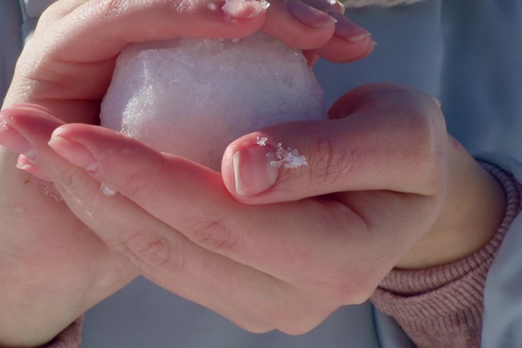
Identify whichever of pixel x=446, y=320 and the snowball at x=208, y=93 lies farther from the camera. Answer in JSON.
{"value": "pixel x=446, y=320"}
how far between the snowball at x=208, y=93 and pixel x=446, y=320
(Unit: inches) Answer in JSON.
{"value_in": 5.6}
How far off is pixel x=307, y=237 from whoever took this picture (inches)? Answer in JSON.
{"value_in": 14.2}
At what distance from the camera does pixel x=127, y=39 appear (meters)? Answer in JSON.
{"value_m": 0.376}
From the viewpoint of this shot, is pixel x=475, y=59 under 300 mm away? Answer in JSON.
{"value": false}
